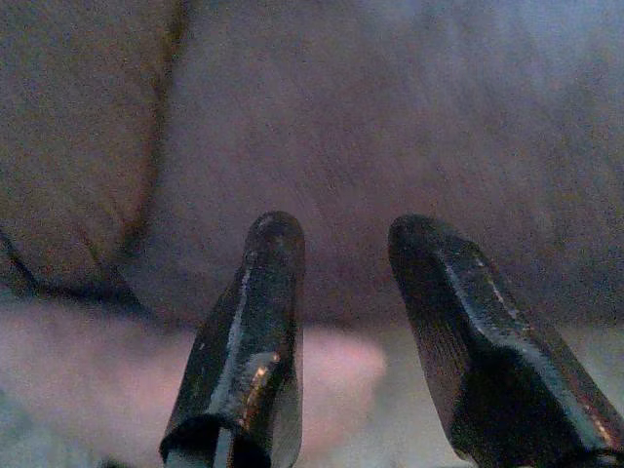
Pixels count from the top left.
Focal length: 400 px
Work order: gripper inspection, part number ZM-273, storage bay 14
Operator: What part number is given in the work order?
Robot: ZM-273
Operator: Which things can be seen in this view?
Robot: Two black gripper fingers, a large dark brownish-grey surface, a brown surface on the left, a blurry pink shape and a patch of pale surface.
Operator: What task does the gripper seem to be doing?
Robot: Unclear; its open jaws face a dark surface
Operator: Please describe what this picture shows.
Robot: It is a dim, grainy close-up of two shiny black gripper fingers held apart in front of a dark, soft-looking surface, with a blurry pink shape low on the left.
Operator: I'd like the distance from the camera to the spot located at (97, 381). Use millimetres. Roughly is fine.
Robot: Approximately 397 millimeters
